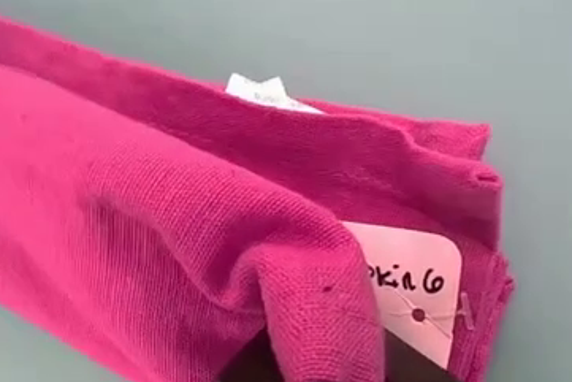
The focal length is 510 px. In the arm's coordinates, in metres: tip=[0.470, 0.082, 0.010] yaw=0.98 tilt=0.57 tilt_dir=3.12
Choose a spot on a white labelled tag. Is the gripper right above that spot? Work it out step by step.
White labelled tag: pixel (411, 292)
Where the gripper would land: (334, 332)
Gap right in the image ≈ 0.019 m
Gap up in the image ≈ 0.009 m
Image right, in the arm's axes = (cos(yaw), sin(yaw)) = (cos(0.98), sin(0.98)) = (0.557, 0.830)
Image up, in the arm's axes = (-sin(yaw), cos(yaw)) = (-0.830, 0.557)
Move = gap right * image right + gap up * image up = 0.019 * (0.557, 0.830) + 0.009 * (-0.830, 0.557) = (0.003, 0.021) m
Goal = tip + move = (0.470, 0.082) + (0.003, 0.021) = (0.473, 0.103) m
Distance to move = sqrt(0.003^2 + 0.021^2) = 0.021 m
Lined up (within 0.02 m)? 0.021 >= 0.02, so no
